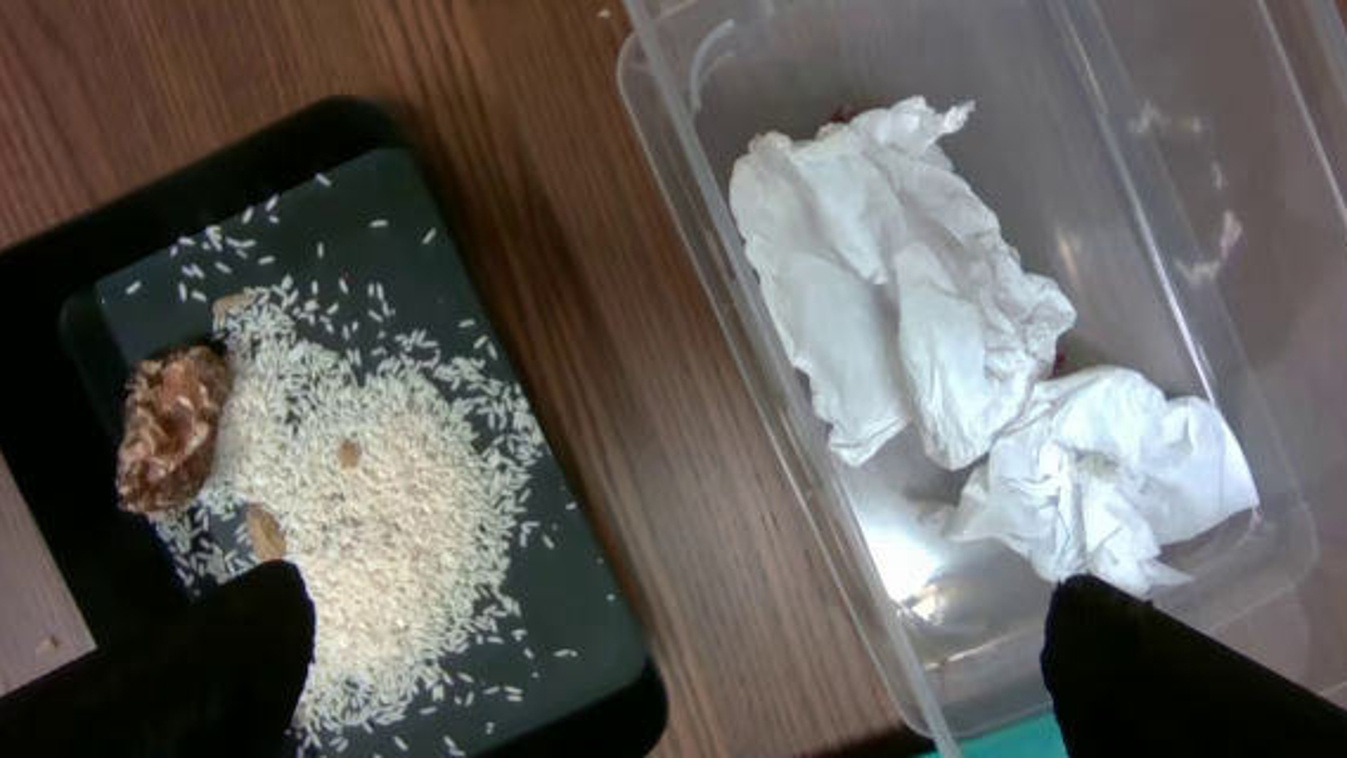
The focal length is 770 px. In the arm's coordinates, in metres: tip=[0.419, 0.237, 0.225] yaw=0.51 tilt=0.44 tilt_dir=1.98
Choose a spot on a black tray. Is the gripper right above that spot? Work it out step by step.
Black tray: pixel (50, 330)
Spot straight below the gripper: (655, 402)
Offset right in the image: about -0.248 m
Offset up in the image: about 0.029 m
Image right, in the arm's axes = (cos(yaw), sin(yaw)) = (cos(0.51), sin(0.51)) = (0.873, 0.488)
Image up, in the arm's axes = (-sin(yaw), cos(yaw)) = (-0.488, 0.873)
Move = offset right * image right + offset up * image up = -0.248 * (0.873, 0.488) + 0.029 * (-0.488, 0.873) = (-0.231, -0.096) m
Goal = tip + move = (0.419, 0.237) + (-0.231, -0.096) = (0.188, 0.141) m
Distance to move = sqrt((-0.231)^2 + (-0.096)^2) = 0.250 m
Lined up (within 0.02 m)? 0.250 >= 0.02, so no
